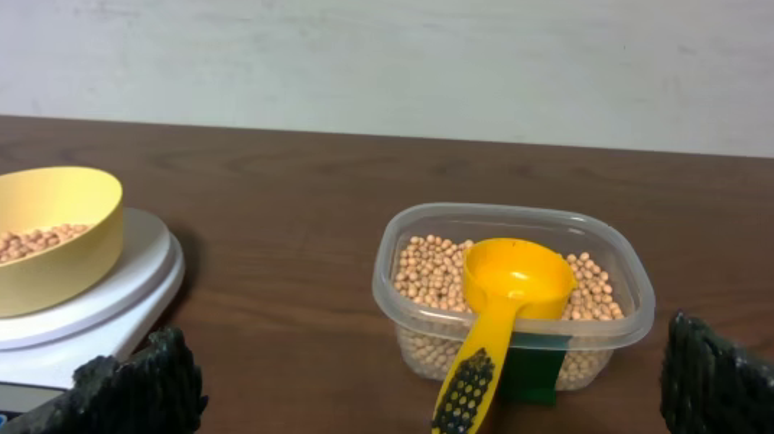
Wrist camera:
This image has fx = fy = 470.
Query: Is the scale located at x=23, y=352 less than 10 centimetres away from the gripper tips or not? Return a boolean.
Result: false
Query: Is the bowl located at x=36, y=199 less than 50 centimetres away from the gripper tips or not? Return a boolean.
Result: true
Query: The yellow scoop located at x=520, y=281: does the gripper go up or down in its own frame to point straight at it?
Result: down
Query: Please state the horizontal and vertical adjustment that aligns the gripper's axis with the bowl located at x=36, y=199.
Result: left 27.4 centimetres, down 6.2 centimetres
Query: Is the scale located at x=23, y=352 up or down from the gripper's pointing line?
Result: down
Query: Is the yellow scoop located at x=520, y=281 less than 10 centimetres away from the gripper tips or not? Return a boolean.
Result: false
